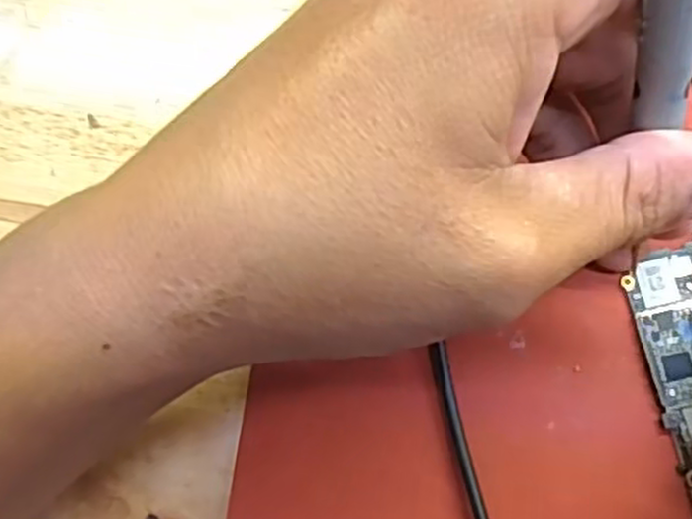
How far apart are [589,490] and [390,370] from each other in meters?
0.058

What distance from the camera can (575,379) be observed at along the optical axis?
0.194m

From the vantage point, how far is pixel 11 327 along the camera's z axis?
0.419 ft

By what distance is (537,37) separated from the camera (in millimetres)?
119

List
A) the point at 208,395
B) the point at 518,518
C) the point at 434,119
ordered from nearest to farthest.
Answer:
1. the point at 434,119
2. the point at 518,518
3. the point at 208,395

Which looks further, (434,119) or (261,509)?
(261,509)

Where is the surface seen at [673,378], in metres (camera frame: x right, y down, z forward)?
(0.082, 0.030, 0.190)

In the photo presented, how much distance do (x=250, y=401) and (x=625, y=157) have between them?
11.0cm

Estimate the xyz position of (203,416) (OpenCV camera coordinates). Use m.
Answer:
(-0.040, 0.044, 0.206)

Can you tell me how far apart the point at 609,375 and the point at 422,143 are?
104mm

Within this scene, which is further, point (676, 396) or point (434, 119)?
point (676, 396)

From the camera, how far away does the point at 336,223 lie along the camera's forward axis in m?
0.120

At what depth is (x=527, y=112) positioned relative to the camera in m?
0.129

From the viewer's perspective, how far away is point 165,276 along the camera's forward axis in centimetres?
12.5

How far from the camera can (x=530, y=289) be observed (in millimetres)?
128

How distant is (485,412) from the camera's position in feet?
0.628

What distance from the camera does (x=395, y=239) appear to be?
4.77 inches

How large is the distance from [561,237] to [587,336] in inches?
2.91

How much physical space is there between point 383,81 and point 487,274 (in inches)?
1.39

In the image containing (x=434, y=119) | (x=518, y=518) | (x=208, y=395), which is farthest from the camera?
(x=208, y=395)

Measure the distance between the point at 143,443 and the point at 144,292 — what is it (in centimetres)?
9.3

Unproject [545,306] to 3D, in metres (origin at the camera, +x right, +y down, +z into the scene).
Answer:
(0.052, 0.013, 0.197)
